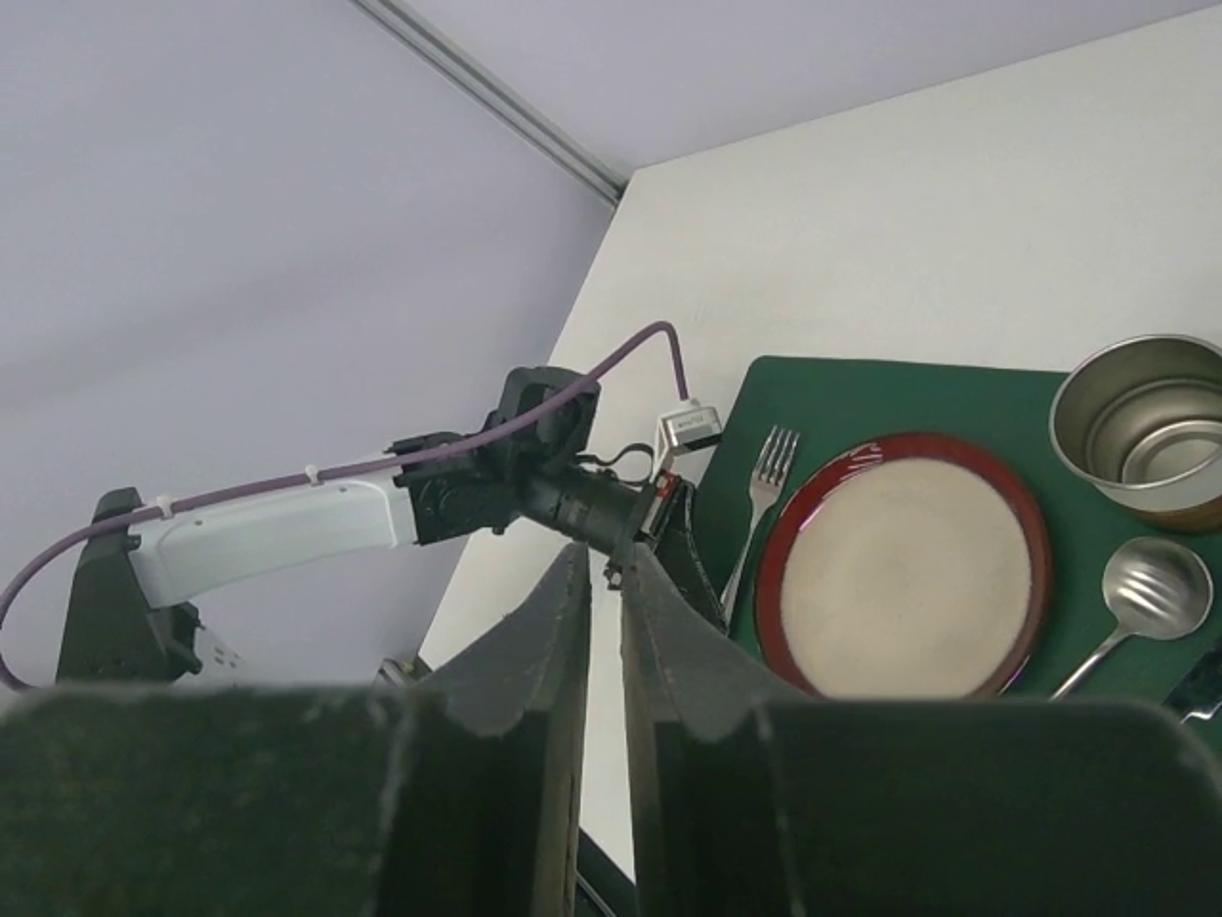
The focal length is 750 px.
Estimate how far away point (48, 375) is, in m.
0.745
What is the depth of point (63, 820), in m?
0.031
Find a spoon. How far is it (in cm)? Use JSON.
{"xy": [1156, 581], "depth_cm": 35.7}
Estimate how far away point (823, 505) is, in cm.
53.9
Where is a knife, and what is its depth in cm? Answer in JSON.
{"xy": [1194, 698], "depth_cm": 34.6}
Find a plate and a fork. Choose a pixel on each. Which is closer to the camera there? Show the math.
Plate: at (905, 574), depth ~ 47.2 cm
Fork: at (770, 476), depth ~ 59.9 cm
Depths: 47.2 < 59.9
Answer: plate
